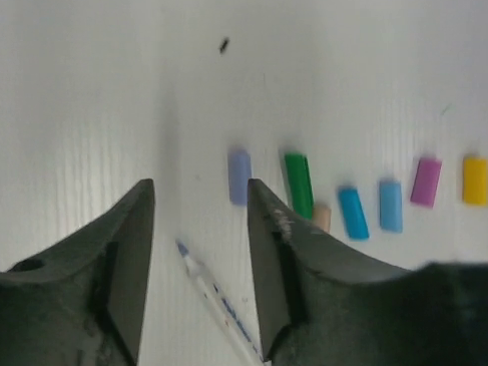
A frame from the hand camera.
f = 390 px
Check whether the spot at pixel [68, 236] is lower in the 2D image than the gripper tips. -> yes
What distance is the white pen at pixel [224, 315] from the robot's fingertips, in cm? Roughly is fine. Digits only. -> 12
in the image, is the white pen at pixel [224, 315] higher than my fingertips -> no
